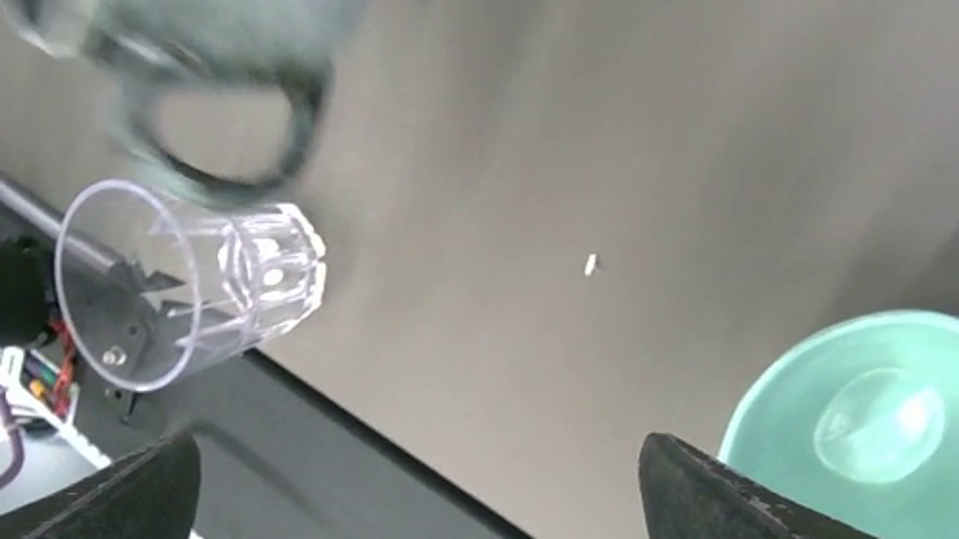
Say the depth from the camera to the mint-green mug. 24.9 cm
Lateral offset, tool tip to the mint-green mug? 15.9 cm right
